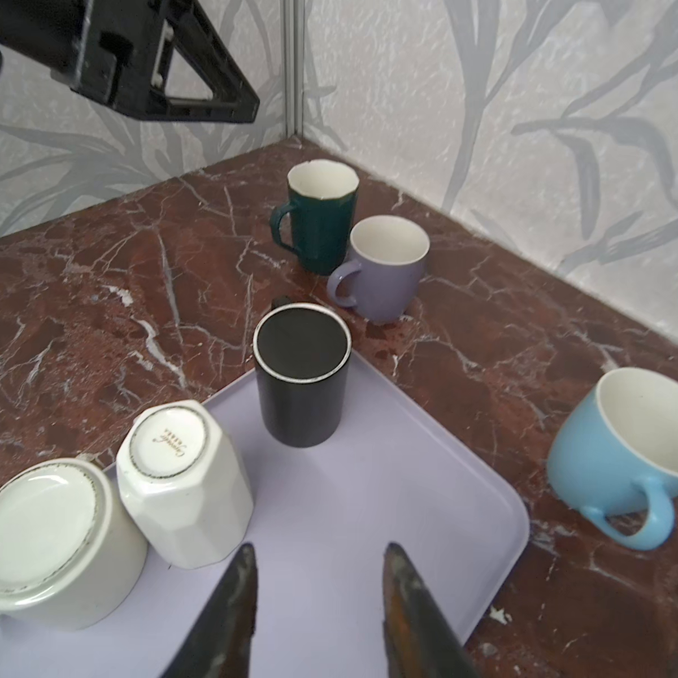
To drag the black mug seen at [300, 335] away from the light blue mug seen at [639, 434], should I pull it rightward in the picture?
no
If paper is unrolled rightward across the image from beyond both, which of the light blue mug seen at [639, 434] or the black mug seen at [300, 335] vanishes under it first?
the black mug
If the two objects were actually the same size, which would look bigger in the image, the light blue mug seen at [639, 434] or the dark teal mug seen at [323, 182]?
the light blue mug
